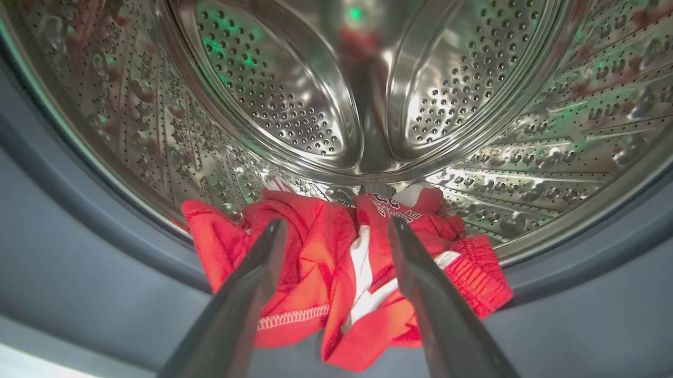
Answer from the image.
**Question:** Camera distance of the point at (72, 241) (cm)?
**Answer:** Its depth is about 13.5 cm.

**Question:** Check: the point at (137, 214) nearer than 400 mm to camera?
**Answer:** yes

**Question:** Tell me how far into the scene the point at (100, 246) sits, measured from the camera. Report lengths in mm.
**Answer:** Looks like 145 mm.

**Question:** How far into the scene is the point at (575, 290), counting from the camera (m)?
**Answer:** It's roughly 0.112 m from the lens.

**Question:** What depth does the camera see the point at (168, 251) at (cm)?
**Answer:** The depth is 17.0 cm.

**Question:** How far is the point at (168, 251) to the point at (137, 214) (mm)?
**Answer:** Approximately 32 mm.

